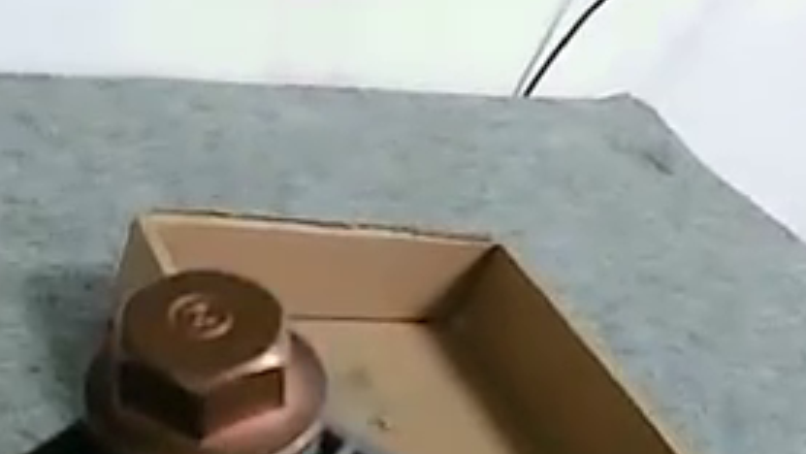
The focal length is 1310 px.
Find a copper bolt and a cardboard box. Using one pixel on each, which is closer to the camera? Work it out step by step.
Copper bolt: pixel (202, 394), depth ≈ 10.7 cm
Cardboard box: pixel (461, 371), depth ≈ 47.9 cm
Comparison: 10.7 < 47.9
Closer to the camera: copper bolt
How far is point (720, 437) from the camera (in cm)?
50.5
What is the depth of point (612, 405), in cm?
43.5
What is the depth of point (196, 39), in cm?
61.6
